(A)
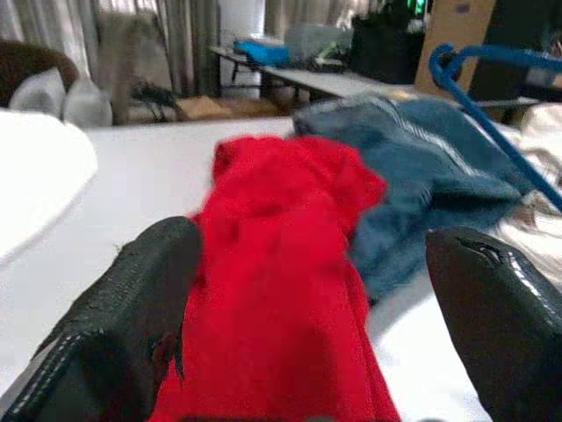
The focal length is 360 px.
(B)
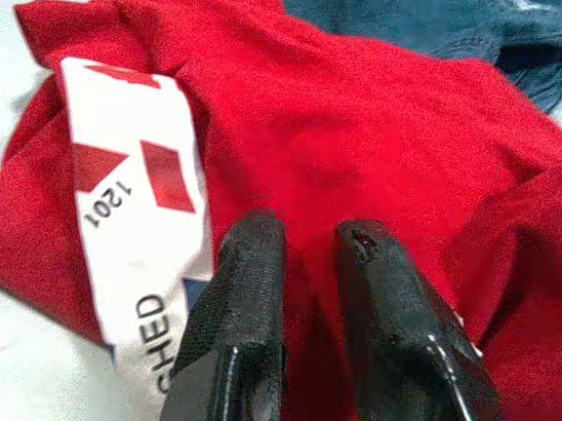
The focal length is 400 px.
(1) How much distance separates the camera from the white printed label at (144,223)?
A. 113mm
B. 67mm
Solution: A
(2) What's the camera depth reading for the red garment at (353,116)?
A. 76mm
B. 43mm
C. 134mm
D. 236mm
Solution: C
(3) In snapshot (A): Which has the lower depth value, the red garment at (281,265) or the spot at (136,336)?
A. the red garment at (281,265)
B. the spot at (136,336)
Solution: B
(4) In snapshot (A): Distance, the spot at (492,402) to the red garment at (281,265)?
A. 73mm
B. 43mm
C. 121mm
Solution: C
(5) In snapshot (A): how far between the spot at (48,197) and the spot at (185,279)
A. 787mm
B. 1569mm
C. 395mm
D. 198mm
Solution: C
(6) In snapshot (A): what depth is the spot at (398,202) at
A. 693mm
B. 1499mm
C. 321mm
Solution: C
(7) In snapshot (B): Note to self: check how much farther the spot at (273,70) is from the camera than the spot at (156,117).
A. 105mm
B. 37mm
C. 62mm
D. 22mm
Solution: B
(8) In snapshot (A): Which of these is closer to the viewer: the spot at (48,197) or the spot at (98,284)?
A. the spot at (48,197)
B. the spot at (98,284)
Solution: B
